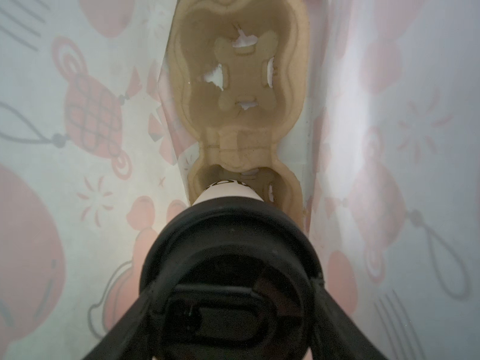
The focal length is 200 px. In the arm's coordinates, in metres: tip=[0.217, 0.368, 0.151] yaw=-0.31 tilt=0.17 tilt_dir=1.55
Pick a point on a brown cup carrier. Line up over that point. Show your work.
Brown cup carrier: pixel (239, 135)
Where the gripper would land: (228, 289)
Error right in the picture ≈ 0.005 m
Error up in the picture ≈ 0.054 m
Picture right, in the arm's axes = (cos(yaw), sin(yaw)) = (cos(-0.31), sin(-0.31)) = (0.952, -0.305)
Picture up, in the arm's axes = (-sin(yaw), cos(yaw)) = (0.305, 0.952)
Move = error right × picture right + error up × picture up = 0.005 × (0.952, -0.305) + 0.054 × (0.305, 0.952) = (0.021, 0.050) m
New position = tip + move = (0.217, 0.368) + (0.021, 0.050) = (0.238, 0.418) m
Distance to move = √(0.021² + 0.050²) = 0.054 m
Lined up before moving (within 0.02 m)? 0.054 ≥ 0.02, so no
